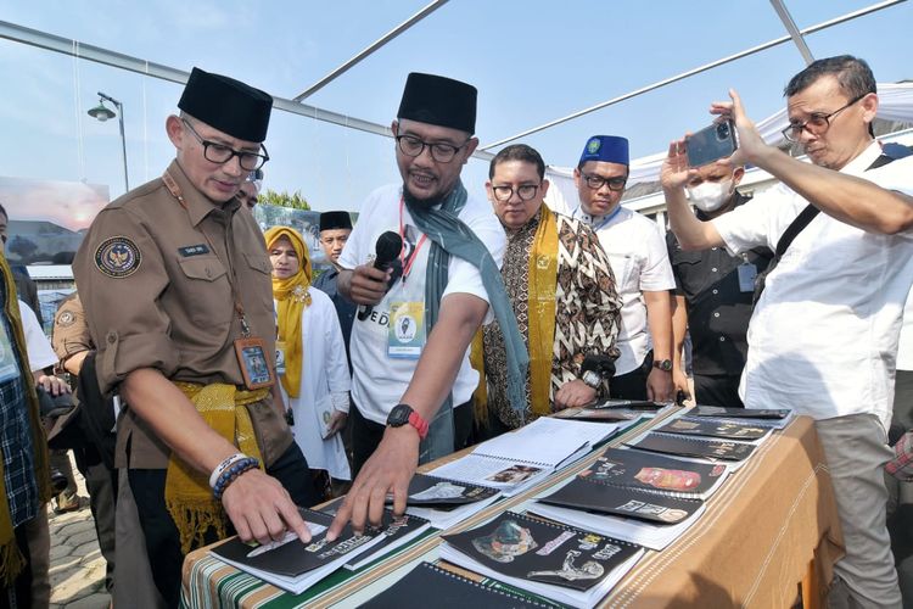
The identity card on lanyard seen at [407, 306] and the lanyard seen at [230, 275]: which is further from the camera?
Answer: identity card on lanyard
Give the depth of the black peci cap seen at [227, 105] relative to the camera. [m]
Answer: 1.38
dist the identity card on lanyard seen at [407, 306] to the gray scarf seen at [498, 299], in m?
Answer: 0.27
How far from the camera would you say the spot at pixel [230, 381] is, in m?
Answer: 1.38
How much farther than the spot at pixel [242, 470] is the microphone seen at [385, 262] from the camera, in m?
Answer: 0.47
depth of the gray scarf
[m]
Answer: 1.56
